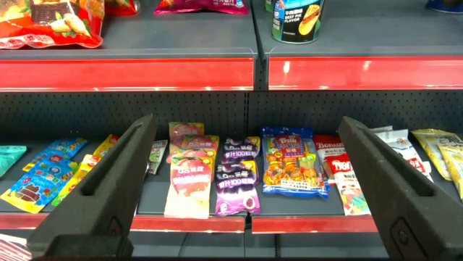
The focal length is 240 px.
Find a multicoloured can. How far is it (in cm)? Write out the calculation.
Pixel: (296, 25)
Opposite edges: (273, 21), (320, 21)
Apparent size = 320 − 273 = 47 px
Real size ≈ 6.2 cm
Distance = focal length × real size ÷ apparent size = 240 × 6.2 ÷ 47 = 31.7 cm
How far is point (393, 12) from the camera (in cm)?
40.7
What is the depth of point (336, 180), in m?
0.624
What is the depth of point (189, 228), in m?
0.589
